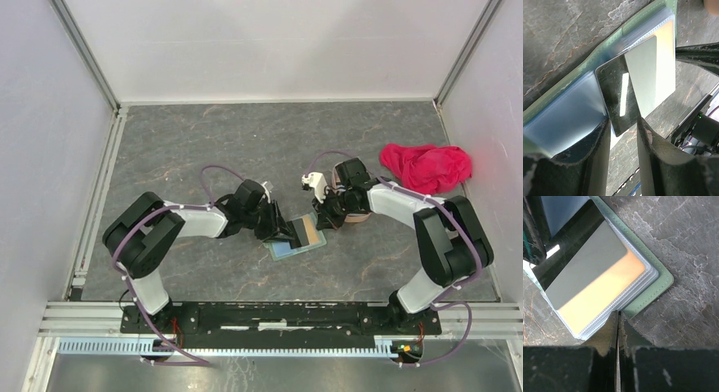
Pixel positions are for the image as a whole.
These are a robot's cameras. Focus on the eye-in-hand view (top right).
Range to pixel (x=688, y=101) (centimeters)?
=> 34.5cm
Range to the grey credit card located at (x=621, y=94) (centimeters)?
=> 13.6cm
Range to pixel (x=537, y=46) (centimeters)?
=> 8.9cm
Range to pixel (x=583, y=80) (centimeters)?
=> 11.0cm
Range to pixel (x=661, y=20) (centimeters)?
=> 12.8cm
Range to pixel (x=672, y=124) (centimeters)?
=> 33.7cm
